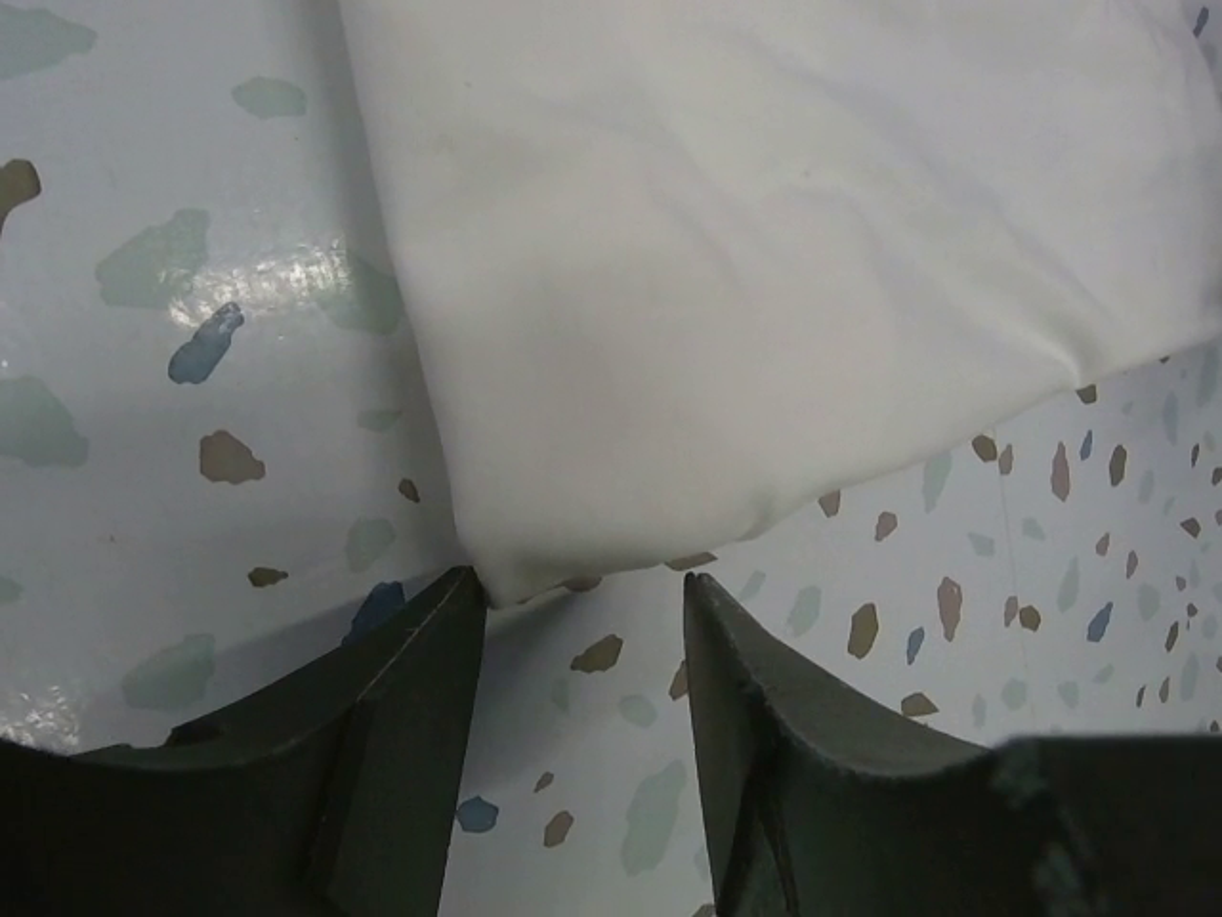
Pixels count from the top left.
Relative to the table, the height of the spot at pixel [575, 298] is 1.0 inches.
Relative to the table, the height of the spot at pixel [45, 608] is 0.0 inches.
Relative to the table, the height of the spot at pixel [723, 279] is 1.0 inches.
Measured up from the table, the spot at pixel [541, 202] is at 0.9 inches.
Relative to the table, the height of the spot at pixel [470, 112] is 0.8 inches.
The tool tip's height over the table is 0.6 inches.
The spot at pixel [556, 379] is 1.0 inches above the table.
